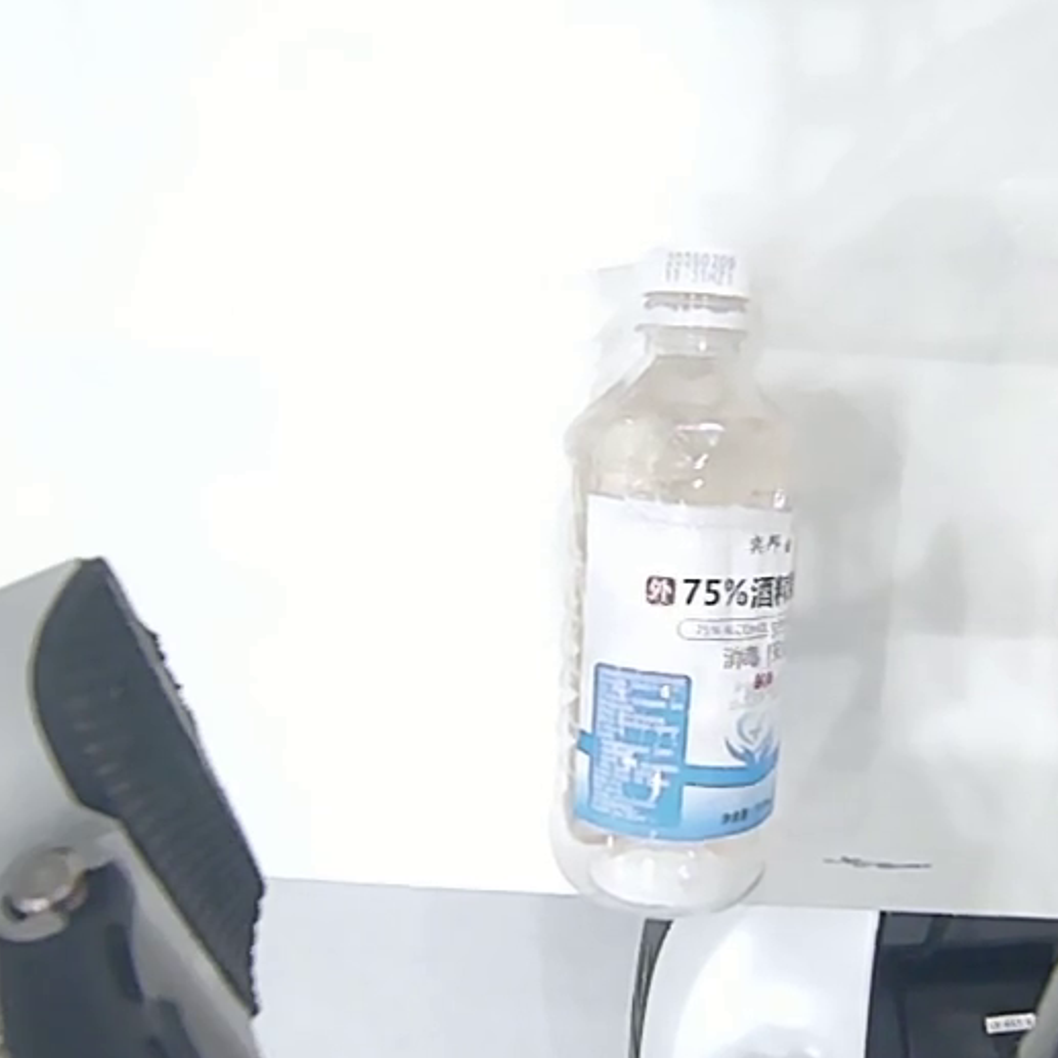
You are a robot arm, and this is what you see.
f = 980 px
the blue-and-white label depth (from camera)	25.0 cm
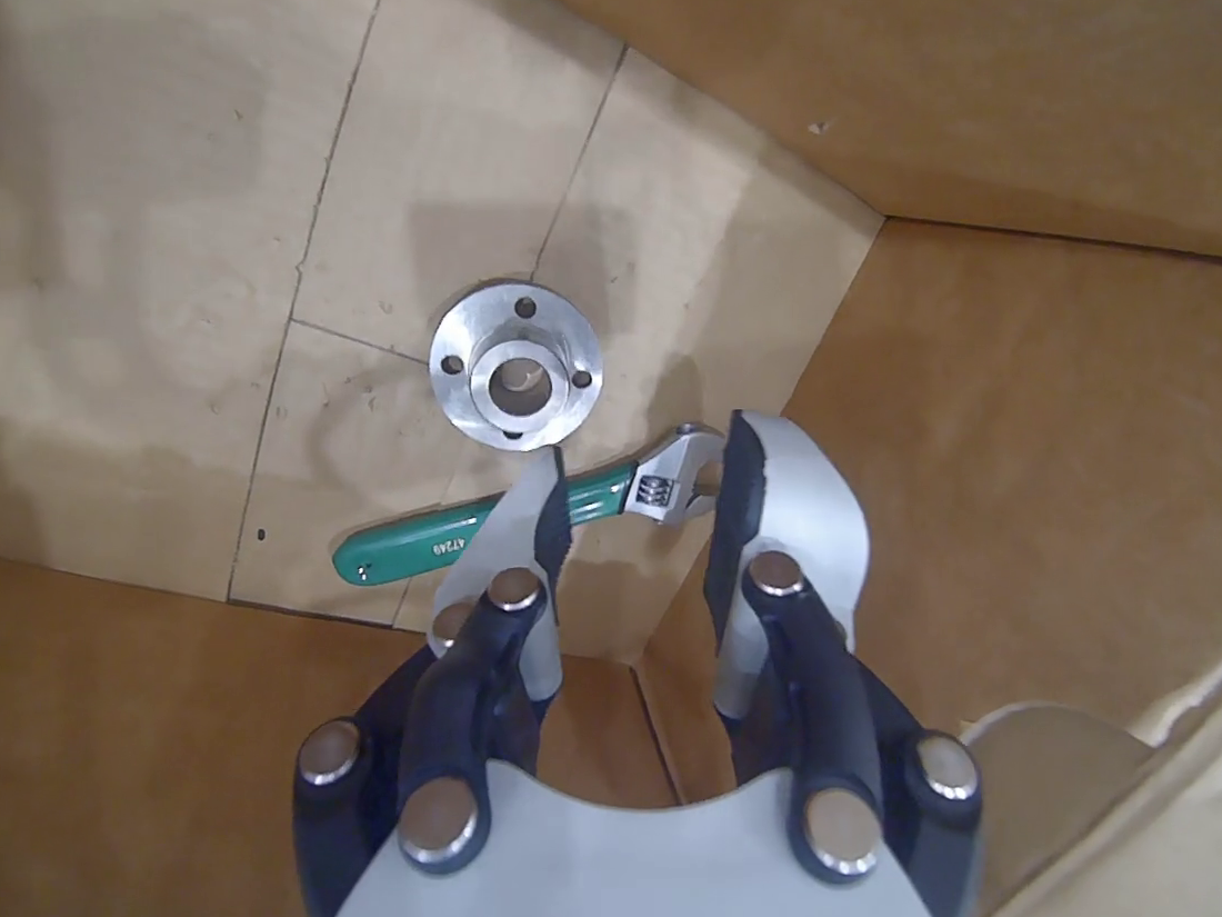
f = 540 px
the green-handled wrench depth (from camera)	21.4 cm
